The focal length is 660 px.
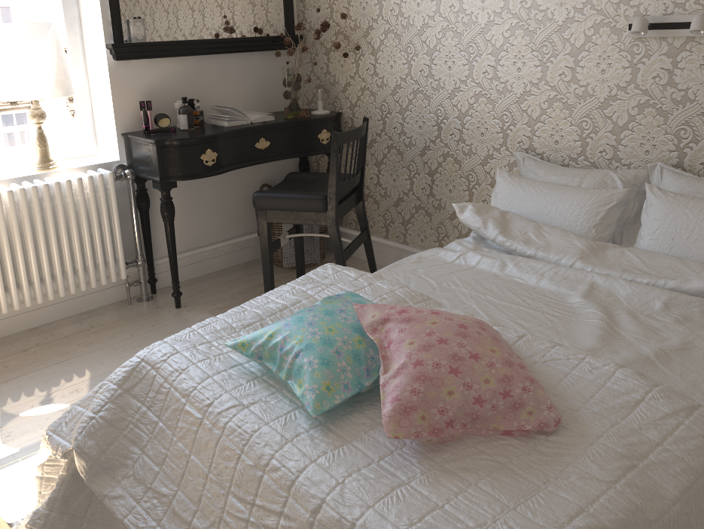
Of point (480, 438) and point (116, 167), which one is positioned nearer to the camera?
point (480, 438)

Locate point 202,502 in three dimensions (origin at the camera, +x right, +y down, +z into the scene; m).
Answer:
(-0.31, 0.49, 1.44)

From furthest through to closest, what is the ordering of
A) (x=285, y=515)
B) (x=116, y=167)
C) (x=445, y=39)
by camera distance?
(x=116, y=167)
(x=445, y=39)
(x=285, y=515)

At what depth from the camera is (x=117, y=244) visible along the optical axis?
10.2 ft

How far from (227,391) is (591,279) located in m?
1.11

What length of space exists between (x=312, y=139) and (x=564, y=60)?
1.36m

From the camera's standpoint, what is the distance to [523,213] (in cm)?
245

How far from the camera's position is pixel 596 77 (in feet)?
8.06

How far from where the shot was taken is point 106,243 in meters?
3.07

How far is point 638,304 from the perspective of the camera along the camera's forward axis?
1.86 m

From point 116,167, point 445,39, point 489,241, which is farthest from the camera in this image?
point 116,167

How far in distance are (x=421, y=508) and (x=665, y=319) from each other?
1.00m

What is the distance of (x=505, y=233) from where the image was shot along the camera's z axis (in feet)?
7.58

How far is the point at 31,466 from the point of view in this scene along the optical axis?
7.00 feet

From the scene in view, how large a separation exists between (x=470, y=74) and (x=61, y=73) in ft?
5.92

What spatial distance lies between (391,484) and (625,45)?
1.88m

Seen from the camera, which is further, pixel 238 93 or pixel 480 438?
pixel 238 93

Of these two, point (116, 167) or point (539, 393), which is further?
point (116, 167)

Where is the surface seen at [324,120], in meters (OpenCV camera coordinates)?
(-0.15, -0.75, 3.41)

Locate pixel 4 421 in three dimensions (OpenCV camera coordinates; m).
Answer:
(-1.20, 0.54, 2.37)

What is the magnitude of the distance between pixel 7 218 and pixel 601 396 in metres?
2.48

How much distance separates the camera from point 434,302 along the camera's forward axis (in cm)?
185

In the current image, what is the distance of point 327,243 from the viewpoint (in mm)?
3958
